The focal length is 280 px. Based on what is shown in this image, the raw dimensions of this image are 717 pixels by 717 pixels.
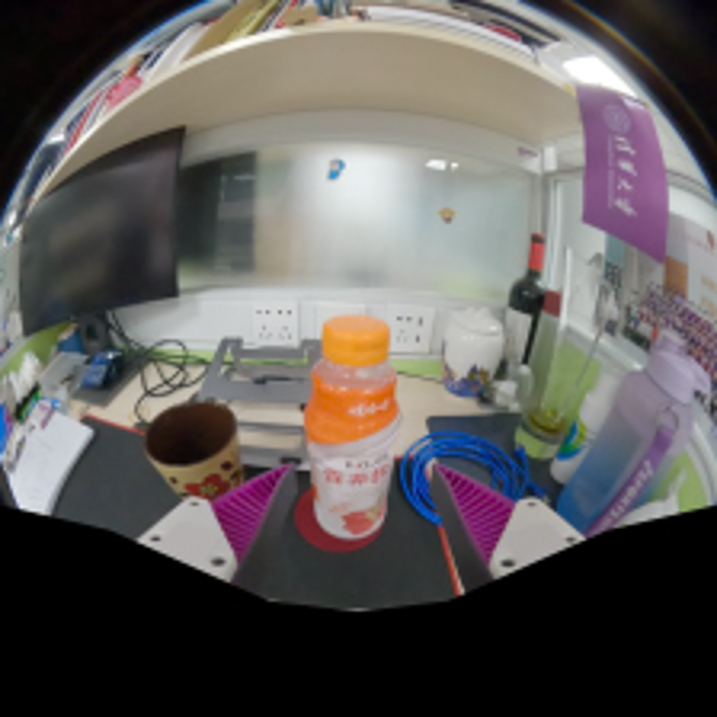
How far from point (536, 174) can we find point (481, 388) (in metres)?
0.411

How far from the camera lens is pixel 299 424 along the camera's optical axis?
0.375m

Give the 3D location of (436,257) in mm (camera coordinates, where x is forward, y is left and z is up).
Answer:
(447, -132, 170)

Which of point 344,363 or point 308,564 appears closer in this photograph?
point 344,363

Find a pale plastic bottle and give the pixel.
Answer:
(628, 452)

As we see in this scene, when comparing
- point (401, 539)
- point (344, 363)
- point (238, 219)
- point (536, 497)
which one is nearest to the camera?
point (344, 363)

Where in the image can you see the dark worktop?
(113, 488)

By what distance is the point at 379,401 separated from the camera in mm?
157

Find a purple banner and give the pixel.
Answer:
[622, 168]

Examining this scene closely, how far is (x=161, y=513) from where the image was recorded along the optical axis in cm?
20.4

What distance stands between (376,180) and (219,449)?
438mm

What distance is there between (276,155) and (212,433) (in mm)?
427

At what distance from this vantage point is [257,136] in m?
0.329

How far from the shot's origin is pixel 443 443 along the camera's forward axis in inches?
13.27

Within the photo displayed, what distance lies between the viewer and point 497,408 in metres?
0.404

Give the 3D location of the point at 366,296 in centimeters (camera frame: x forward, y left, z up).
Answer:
(45.3, -1.0, 10.0)

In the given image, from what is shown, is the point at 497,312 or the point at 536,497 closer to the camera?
the point at 536,497

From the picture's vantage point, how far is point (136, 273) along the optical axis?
1.171 feet

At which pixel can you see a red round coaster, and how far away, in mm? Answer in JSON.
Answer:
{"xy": [340, 545], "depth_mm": 213}

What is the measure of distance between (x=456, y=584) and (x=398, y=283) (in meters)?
0.444

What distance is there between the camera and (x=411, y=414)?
16.08 inches

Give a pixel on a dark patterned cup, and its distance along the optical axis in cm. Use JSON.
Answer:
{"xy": [190, 443], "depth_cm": 23.5}

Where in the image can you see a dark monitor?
(97,232)
